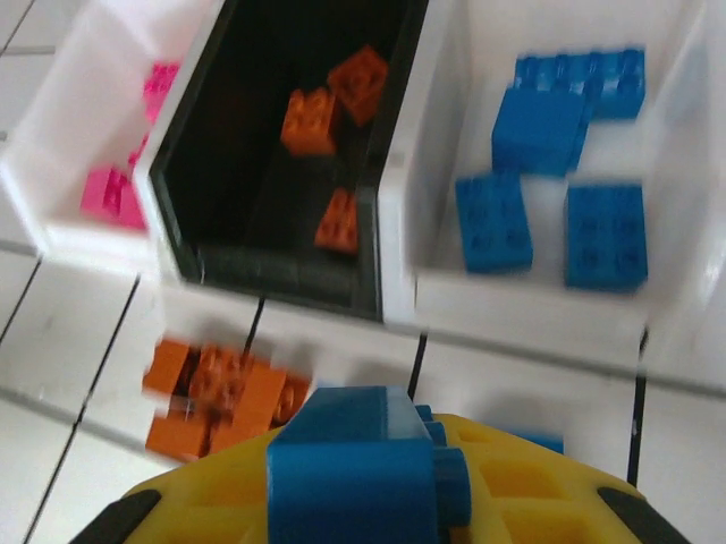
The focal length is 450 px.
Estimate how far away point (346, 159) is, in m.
0.282
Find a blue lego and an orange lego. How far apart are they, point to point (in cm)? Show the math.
Blue lego: at (606, 215), depth ≈ 20.4 cm
Orange lego: at (313, 113), depth ≈ 27.5 cm
Offset across the image ≈ 15.9 cm
Depth offset = 27.5 − 20.4 = 7.1 cm
Distance = √(offset across the image² + depth offset²) = √(15.9² + 7.1²) = 17.4 cm
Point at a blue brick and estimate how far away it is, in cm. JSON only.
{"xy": [608, 78], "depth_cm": 22.8}
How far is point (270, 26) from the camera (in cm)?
27.5
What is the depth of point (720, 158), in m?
0.146
